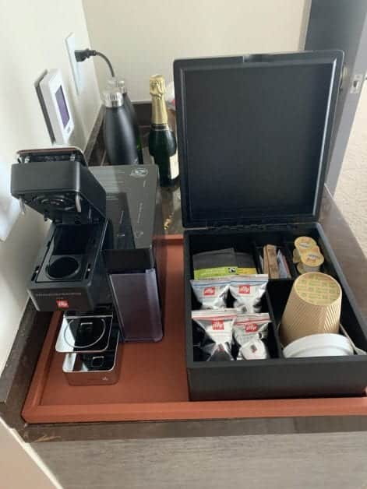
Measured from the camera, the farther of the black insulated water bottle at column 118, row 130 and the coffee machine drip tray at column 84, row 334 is the black insulated water bottle.
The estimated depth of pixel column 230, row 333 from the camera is 87.8 cm.
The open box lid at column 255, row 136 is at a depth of 95.9 cm.
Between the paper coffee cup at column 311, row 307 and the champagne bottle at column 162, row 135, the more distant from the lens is the champagne bottle.
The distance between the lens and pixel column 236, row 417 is 87.1 cm.
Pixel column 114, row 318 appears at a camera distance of 95.5 cm.
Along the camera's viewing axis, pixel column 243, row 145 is 96.8 cm out.
